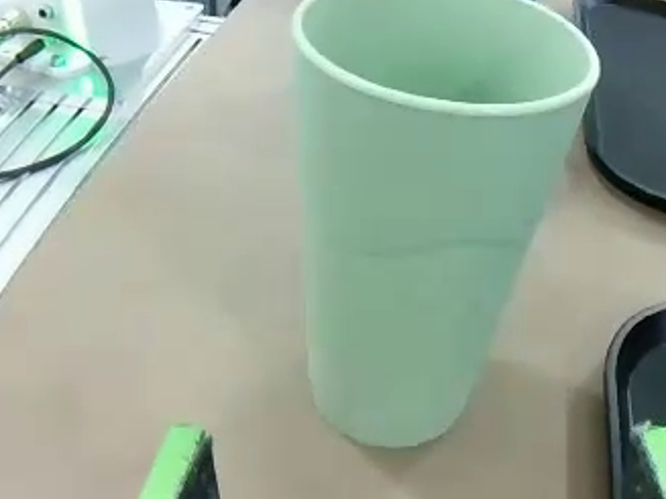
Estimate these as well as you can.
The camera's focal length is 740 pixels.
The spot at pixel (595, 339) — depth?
328 millimetres

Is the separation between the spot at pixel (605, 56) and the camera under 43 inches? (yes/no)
Yes

